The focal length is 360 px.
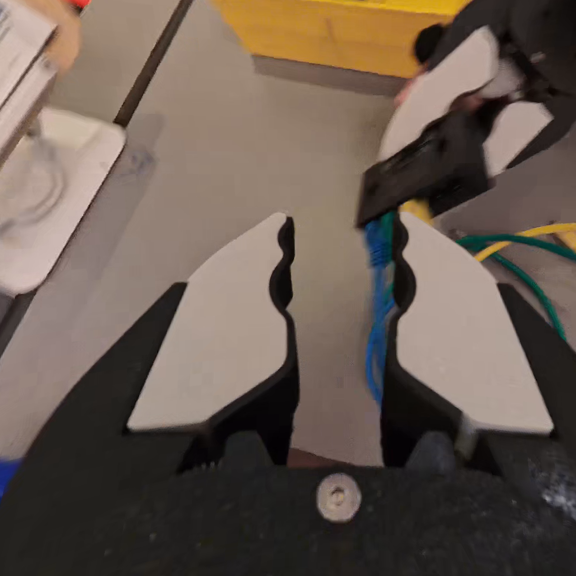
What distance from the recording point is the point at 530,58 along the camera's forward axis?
17.5 centimetres

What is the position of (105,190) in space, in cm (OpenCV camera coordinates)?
(-21.6, -12.4, 47.6)

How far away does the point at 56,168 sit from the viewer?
49.4cm

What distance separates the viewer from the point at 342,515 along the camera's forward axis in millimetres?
55

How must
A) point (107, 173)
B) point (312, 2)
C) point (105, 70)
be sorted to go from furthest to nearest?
point (105, 70)
point (107, 173)
point (312, 2)

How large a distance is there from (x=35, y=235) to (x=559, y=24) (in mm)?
553

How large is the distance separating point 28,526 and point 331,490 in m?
0.041

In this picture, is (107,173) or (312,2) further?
(107,173)

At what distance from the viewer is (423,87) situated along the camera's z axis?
0.193 m

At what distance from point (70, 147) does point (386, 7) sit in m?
0.426

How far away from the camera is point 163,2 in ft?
1.725

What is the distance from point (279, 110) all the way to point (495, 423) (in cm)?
44.4

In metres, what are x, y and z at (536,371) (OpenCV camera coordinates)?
(0.049, 0.016, 0.066)

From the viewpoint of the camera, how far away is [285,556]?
4.9 centimetres

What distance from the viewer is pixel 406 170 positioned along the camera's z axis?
0.202m

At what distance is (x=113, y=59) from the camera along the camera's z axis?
0.525 meters

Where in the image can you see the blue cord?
[375, 327]

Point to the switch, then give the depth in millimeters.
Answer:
[422,167], 191 millimeters

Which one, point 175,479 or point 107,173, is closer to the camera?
point 175,479
